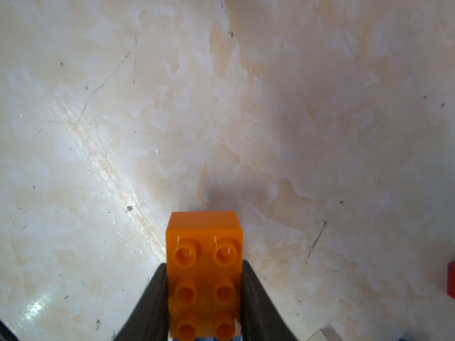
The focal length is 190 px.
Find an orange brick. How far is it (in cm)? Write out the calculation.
Position in the image: (203, 235)
Edges: (167, 277), (241, 276)
Apparent size = √((241 − 167)² + (277 − 276)²) = 74 px
Real size ≈ 3.1 cm
Depth = focal length × real size ÷ apparent size = 190 × 3.1 ÷ 74 = 8.0 cm
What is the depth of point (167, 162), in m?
0.13
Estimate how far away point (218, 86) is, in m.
0.12
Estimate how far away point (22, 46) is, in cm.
11.0
